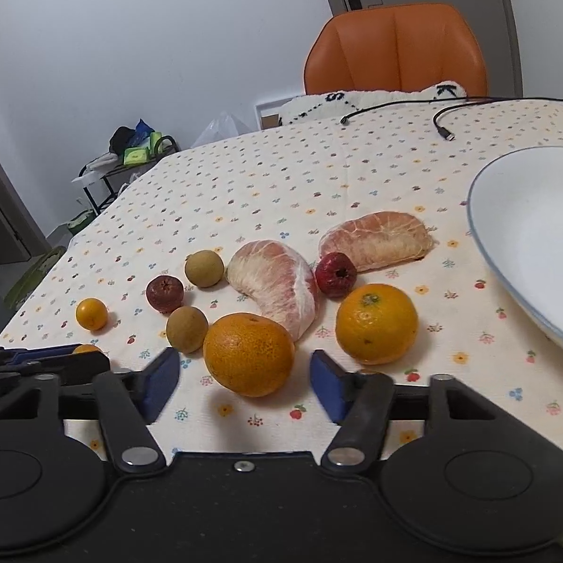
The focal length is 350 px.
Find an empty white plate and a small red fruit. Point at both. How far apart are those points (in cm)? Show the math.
Empty white plate: pixel (535, 223), depth ≈ 17.4 cm
Small red fruit: pixel (335, 274), depth ≈ 19.6 cm
Offset across the image ≈ 14.7 cm
Depth offset = 19.6 - 17.4 = 2.2 cm
Total distance = √(offset across the image² + depth offset²) = √(14.7² + 2.2²) = 14.9 cm
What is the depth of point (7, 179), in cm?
218.1
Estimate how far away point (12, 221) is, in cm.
239.5
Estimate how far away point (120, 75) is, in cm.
167.8
